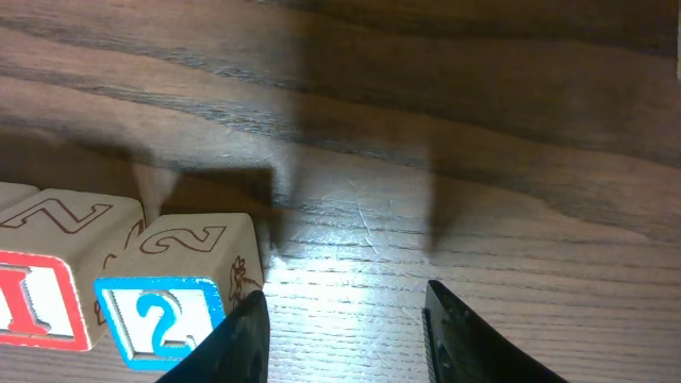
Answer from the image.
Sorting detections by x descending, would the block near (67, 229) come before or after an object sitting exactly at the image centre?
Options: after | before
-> after
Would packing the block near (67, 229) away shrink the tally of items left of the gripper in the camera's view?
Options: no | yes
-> yes
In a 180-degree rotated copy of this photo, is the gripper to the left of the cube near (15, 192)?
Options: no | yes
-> yes
